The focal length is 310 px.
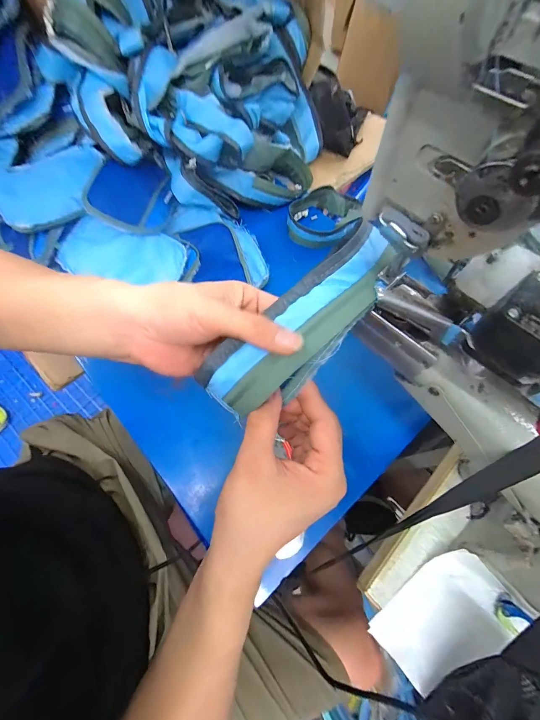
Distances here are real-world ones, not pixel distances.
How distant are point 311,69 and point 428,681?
1.02 m

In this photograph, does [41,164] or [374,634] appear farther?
[41,164]

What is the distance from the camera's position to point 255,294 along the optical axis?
264mm

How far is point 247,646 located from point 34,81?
957 mm

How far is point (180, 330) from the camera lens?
222 millimetres

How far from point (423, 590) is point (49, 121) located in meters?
0.90

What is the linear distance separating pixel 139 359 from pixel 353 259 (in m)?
0.19

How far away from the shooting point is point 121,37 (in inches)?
20.13

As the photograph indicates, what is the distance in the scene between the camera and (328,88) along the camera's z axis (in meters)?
0.77

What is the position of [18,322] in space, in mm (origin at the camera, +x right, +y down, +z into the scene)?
(-199, -30, 249)

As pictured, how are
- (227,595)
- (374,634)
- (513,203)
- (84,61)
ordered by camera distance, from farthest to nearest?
1. (84,61)
2. (374,634)
3. (227,595)
4. (513,203)

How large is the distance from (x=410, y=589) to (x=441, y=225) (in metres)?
0.36

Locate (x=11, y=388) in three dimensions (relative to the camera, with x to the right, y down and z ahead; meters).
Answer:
(-0.687, 0.075, 0.837)

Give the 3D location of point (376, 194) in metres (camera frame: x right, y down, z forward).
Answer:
(0.064, -0.100, 0.191)

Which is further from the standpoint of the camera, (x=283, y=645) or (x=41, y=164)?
(x=41, y=164)

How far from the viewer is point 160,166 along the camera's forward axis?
62.3 centimetres

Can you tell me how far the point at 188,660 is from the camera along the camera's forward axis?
0.21 metres

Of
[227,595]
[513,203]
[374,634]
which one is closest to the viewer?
[513,203]

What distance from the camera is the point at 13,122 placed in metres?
0.55

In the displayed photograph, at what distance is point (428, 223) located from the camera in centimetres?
18.1

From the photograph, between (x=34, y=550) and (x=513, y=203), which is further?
(x=34, y=550)

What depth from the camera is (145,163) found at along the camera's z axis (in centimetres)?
61.3

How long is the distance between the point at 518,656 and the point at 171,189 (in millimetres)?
746
